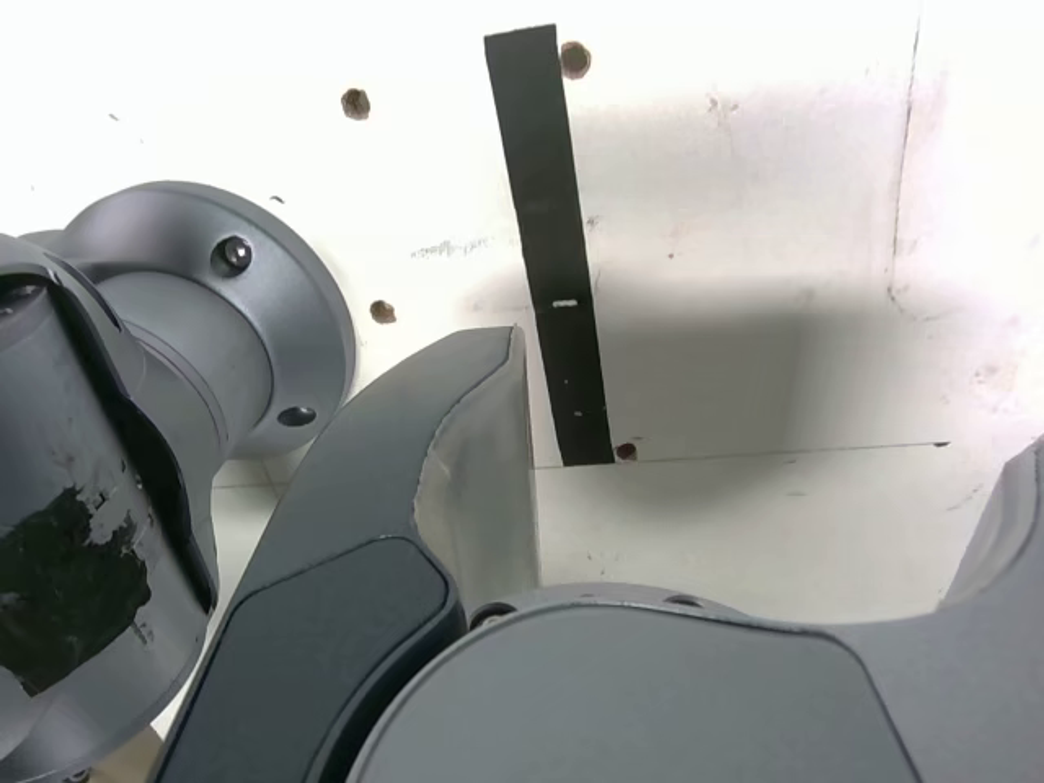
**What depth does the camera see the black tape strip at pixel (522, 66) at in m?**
0.176 m, roughly.

